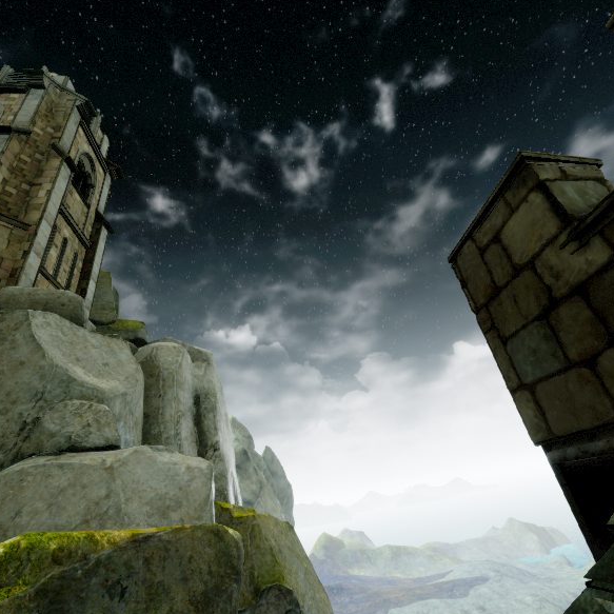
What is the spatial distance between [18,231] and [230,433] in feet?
44.0

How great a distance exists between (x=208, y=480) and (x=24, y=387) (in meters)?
4.93

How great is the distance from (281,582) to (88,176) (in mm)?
21329

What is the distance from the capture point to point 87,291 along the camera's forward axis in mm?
16901

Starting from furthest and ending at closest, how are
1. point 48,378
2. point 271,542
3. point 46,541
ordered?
point 271,542 → point 48,378 → point 46,541

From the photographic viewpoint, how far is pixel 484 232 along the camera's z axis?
307 cm

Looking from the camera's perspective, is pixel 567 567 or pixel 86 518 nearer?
pixel 86 518

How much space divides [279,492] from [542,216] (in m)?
74.8

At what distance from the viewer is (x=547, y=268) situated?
2.45 meters

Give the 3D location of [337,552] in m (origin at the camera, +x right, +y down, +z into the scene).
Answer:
(6.50, 50.74, 71.47)

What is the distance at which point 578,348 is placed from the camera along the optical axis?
226 cm

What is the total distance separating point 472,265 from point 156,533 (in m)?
3.96

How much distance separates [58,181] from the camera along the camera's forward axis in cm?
1494

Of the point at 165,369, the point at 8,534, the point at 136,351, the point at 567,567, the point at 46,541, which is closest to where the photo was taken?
the point at 46,541

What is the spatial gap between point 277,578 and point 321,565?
72.3m

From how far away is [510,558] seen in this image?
238ft

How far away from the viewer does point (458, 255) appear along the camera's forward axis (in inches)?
138

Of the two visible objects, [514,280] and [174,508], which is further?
[174,508]

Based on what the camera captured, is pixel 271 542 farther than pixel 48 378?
Yes

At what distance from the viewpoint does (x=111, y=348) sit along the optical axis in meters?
11.6

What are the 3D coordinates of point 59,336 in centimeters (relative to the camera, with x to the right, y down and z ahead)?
(-715, 83, 997)

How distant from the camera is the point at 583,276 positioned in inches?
85.5

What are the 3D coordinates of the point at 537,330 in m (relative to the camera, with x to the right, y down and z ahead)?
(1.80, 0.18, 2.59)
